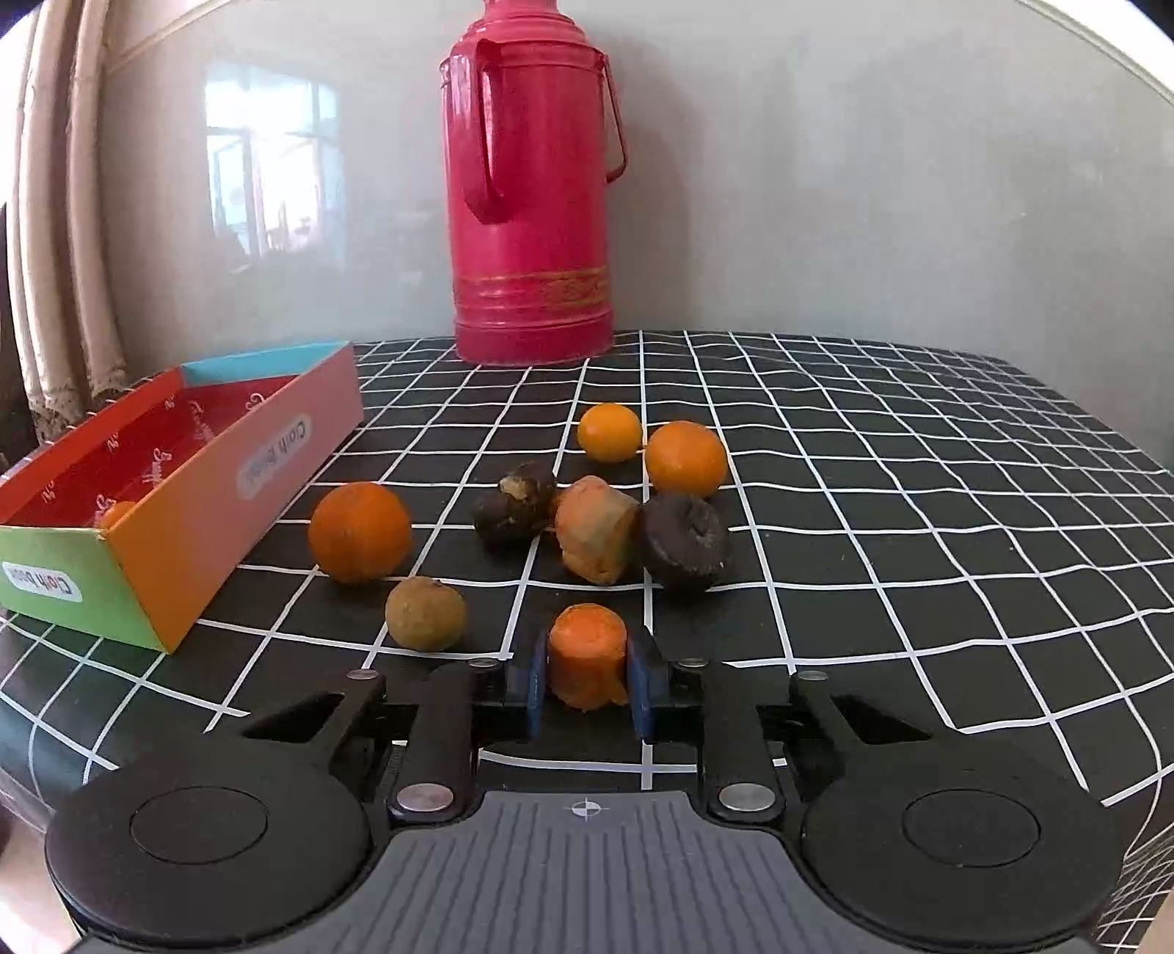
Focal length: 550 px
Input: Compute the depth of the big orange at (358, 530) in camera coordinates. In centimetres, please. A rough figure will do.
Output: Around 19 cm.
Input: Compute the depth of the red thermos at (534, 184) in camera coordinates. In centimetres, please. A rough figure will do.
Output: Around 37 cm.
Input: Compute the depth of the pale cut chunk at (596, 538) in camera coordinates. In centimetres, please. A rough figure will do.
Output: Around 18 cm.
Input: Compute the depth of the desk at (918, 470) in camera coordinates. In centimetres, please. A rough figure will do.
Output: Around 27 cm.
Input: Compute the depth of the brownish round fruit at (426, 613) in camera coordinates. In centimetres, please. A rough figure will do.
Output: Around 16 cm.
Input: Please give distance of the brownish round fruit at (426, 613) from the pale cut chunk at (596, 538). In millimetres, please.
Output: Around 62 mm.
